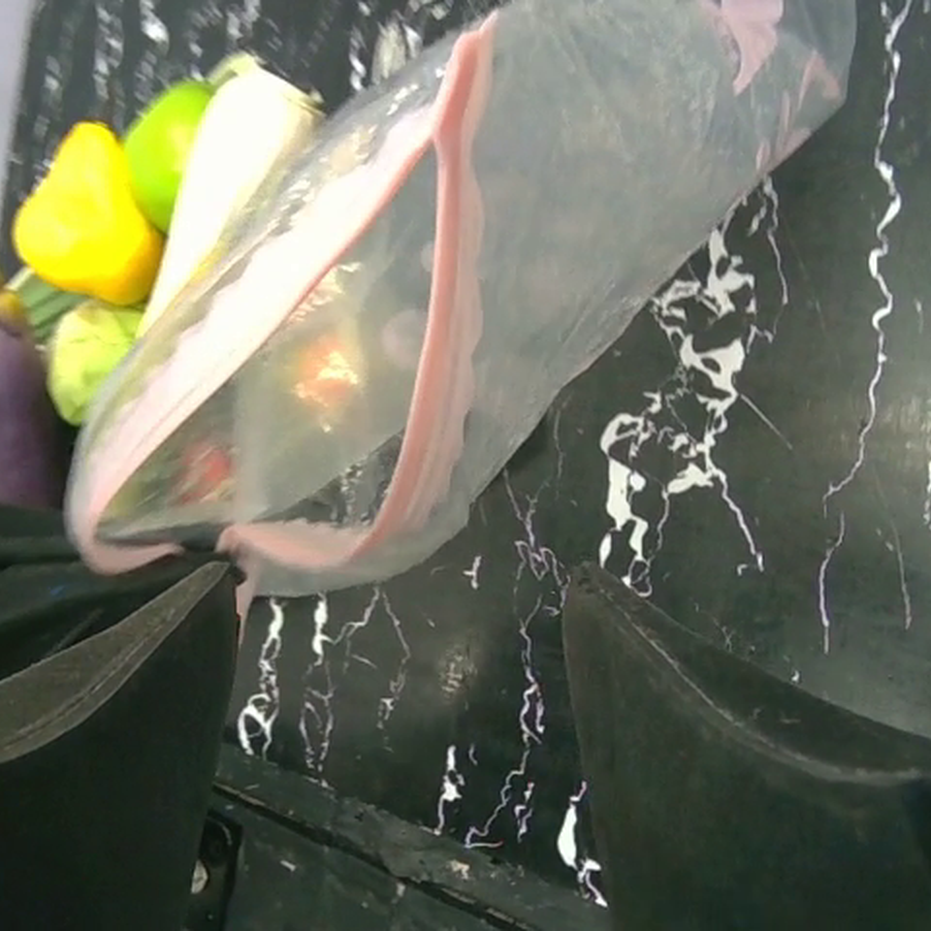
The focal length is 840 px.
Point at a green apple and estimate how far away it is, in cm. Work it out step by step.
Pixel: (158, 136)
Endpoints: (138, 205), (179, 84)
Apparent size = √((179 - 138)² + (205 - 84)²) = 128 px
Physical size ≈ 6.1 cm
Distance = focal length · physical size / apparent size = 840 · 6.1 / 128 = 40.0 cm
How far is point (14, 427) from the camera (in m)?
0.451
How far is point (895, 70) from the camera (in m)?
0.330
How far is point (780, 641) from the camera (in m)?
0.335
